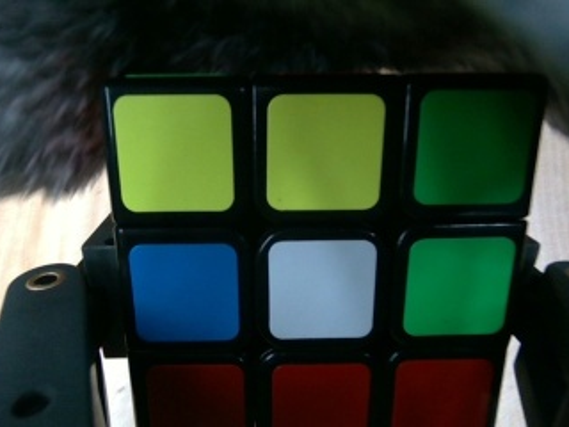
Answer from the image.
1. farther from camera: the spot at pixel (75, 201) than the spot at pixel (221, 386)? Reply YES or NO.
YES
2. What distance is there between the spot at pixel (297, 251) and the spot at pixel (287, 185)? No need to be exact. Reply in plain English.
A string stretched from the spot at pixel (297, 251) to the spot at pixel (287, 185) would measure 11 millimeters.
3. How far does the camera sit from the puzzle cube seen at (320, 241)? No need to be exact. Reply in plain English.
The depth of the puzzle cube seen at (320, 241) is 65 millimeters.
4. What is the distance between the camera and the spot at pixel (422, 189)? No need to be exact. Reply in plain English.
Judging by eye, the spot at pixel (422, 189) is 64 millimeters from the camera.
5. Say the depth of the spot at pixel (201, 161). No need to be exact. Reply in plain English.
The distance from the camera to the spot at pixel (201, 161) comes out to 62 millimeters.
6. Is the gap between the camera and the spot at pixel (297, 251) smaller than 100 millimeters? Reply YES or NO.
YES
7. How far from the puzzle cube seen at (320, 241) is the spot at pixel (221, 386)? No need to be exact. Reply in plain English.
The 3D distance between the spot at pixel (221, 386) and the puzzle cube seen at (320, 241) comes to 33 millimeters.
